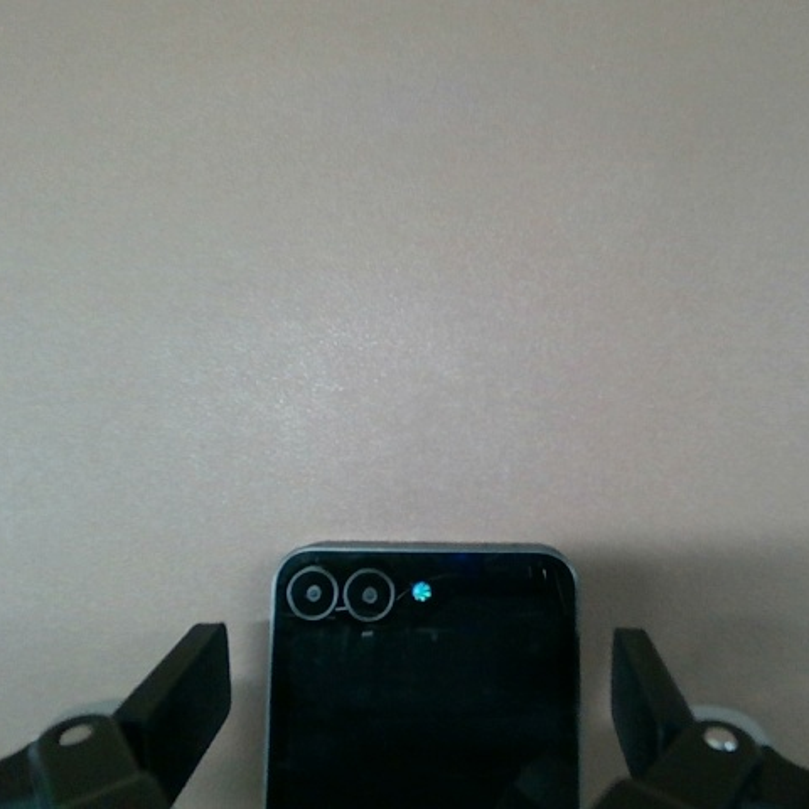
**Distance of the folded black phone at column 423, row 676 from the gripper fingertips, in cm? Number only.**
0.9

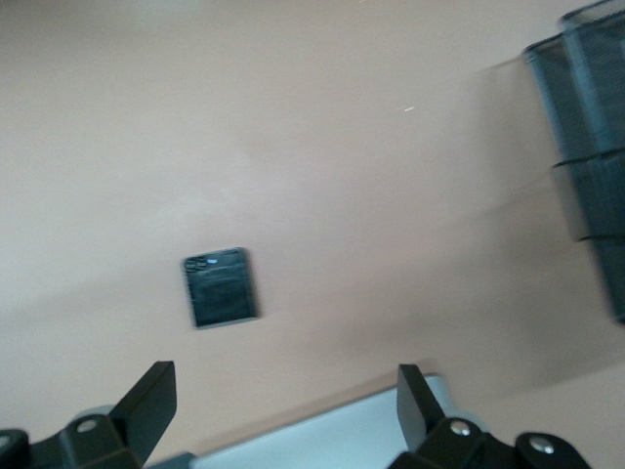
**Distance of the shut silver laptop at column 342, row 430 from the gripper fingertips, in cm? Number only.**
31.9

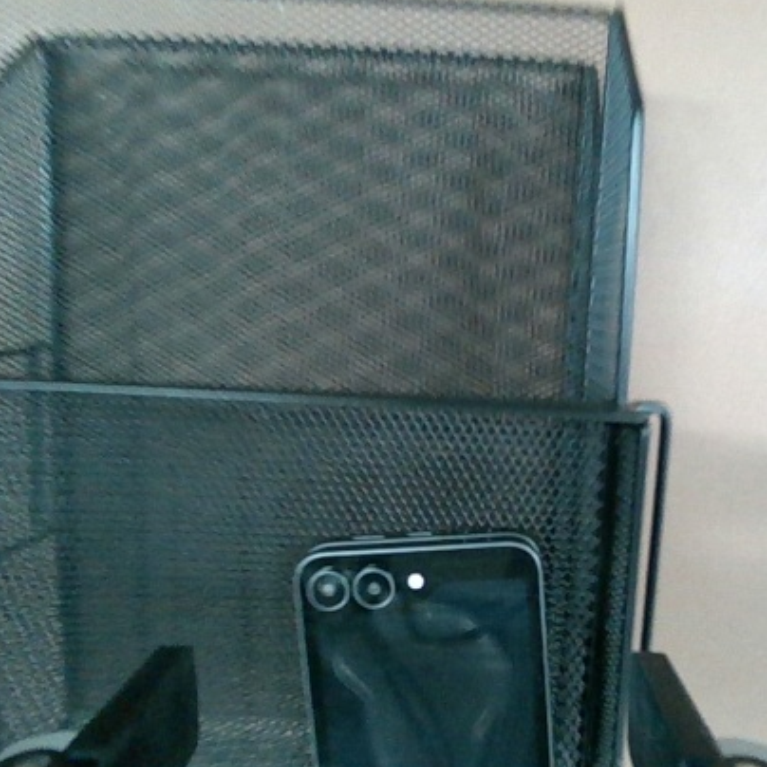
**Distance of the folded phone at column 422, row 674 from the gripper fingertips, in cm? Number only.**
5.4

